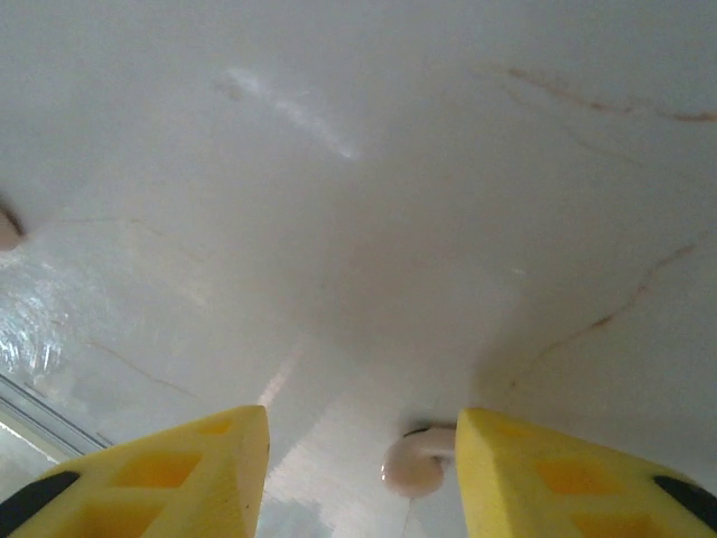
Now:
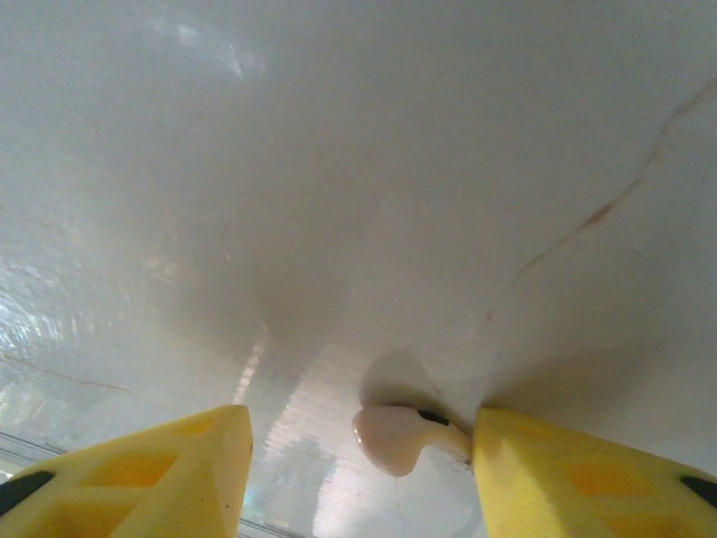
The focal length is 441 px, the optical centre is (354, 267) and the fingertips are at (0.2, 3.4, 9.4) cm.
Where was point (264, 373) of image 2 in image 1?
[299, 386]
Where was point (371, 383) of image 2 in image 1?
[399, 420]
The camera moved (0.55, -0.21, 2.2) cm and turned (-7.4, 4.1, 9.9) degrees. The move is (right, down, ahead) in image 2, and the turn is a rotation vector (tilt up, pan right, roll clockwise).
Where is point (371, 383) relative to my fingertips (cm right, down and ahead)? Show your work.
Same point in image 1: (399, 420)
Lens distortion: small
With the camera's turn undone = (399, 420) rotated by (7.4, -4.1, -9.9) degrees = (386, 351)
Shift in y = 351 - 383 = -32 px
Pixels from centre = 351 - 267 = 84 px
Depth = (focal length * move down - pixels from centre * move ahead) / shift = (441 * (-0.21) - 84 * 2.2) / (-32) = (-92.61 - 184.8) / (-32) = -277.41 / (-32) = 8.7 cm
Right of the camera = (x - centre x) * depth / focal length = (371 - 354) * 8.7 / 441 = 0.3 cm
Down from the camera = (y - centre y) * depth / focal length = (383 - 267) * 8.7 / 441 = 2.3 cm
Offset = (right, down, depth) - fingertips = (0.3, 2.3, 8.7) - (0.2, 3.4, 9.4) = (0.1, -1.1, -0.7) cm
Would the fingertips close on that exact spot? maybe
